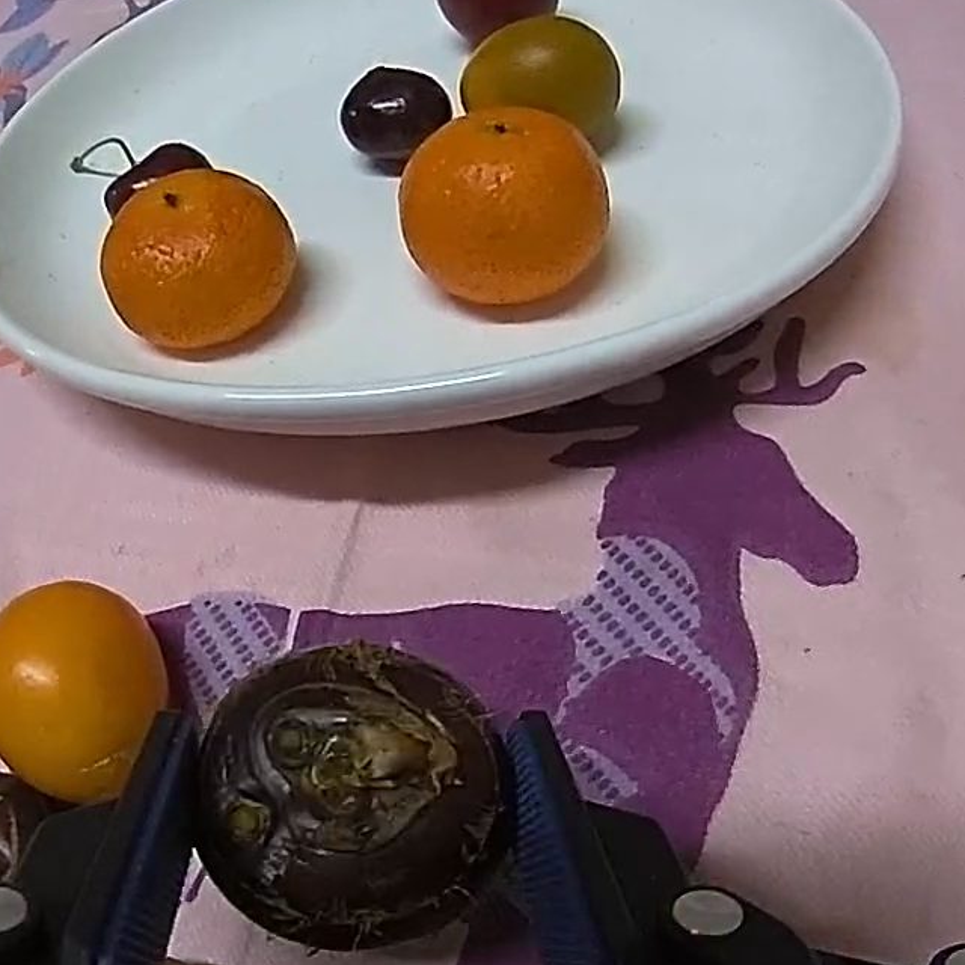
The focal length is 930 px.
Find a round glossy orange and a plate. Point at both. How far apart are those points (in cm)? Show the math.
Round glossy orange: pixel (502, 199), depth ≈ 17.6 cm
Plate: pixel (754, 145), depth ≈ 21.6 cm
Difference across the image ≈ 8.3 cm
Depth difference = 21.6 - 17.6 = 4.0 cm
Distance = sqrt(difference across the image^2 + depth difference^2) = sqrt(8.3^2 + 4.0^2) = 9.2 cm
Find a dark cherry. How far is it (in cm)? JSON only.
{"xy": [394, 104], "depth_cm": 22.9}
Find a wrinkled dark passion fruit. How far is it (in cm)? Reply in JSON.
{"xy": [352, 805], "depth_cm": 10.6}
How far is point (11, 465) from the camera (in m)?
0.215
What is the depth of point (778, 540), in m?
0.156
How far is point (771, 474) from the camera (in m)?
0.164
